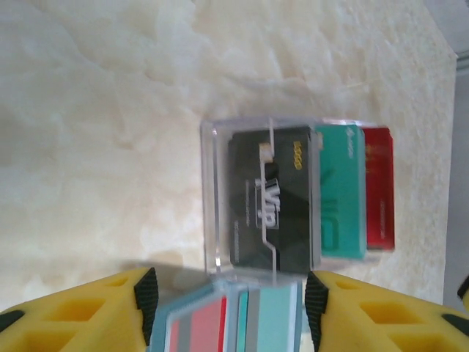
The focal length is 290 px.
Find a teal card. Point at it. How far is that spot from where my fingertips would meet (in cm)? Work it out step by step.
Where the fingertips would meet: at (232, 283), depth: about 9.4 cm
Teal card: at (342, 148), depth: about 18.9 cm
Forward = object depth - fingertip depth = 18.9 - 9.4 = 9.5 cm
Right of the fingertips: about 7.3 cm
Down from the fingertips: about -5.4 cm
Total distance = sqrt(forward^2 + right^2 + down^2) = sqrt(9.5^2 + 7.3^2 + (-5.4)^2) = 13.1 cm
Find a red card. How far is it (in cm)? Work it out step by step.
Location: (378, 139)
Edge pixels: (377, 128), (382, 249)
Apparent size = sqrt((382 - 377)^2 + (249 - 128)^2) = 121 px
Actual size: about 8.7 cm
Depth = focal length * actual size / apparent size = 290 * 8.7 / 121 = 20.9 cm
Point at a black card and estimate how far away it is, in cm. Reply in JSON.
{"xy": [287, 175], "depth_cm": 17.8}
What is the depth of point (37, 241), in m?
0.133
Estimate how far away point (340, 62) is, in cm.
30.2
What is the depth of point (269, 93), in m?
0.233
